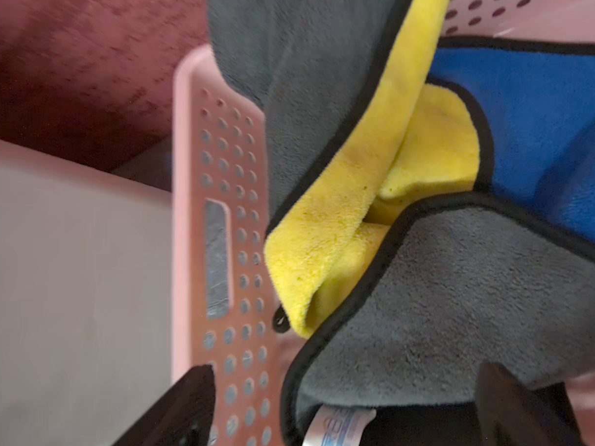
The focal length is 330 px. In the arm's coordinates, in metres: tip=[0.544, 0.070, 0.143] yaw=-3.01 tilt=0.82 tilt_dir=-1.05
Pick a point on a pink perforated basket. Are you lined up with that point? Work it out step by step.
Pink perforated basket: at (232, 223)
Where the gripper would land if it went straight down: (403, 351)
Gap right in the image ~ -0.119 m
Gap up in the image ~ 0.071 m
Image right, in the arm's axes = (cos(yaw), sin(yaw)) = (cos(-3.01), sin(-3.01)) = (-0.991, -0.131)
Image up, in the arm's axes = (-sin(yaw), cos(yaw)) = (0.131, -0.991)
Move = gap right * image right + gap up * image up = -0.119 * (-0.991, -0.131) + 0.071 * (0.131, -0.991) = (0.127, -0.055) m
Goal = tip + move = (0.544, 0.070) + (0.127, -0.055) = (0.671, 0.015) m
Distance to move = sqrt(0.127**2 + (-0.055)**2) = 0.138 m
Lined up (within 0.02 m)? 0.138 >= 0.02, so no
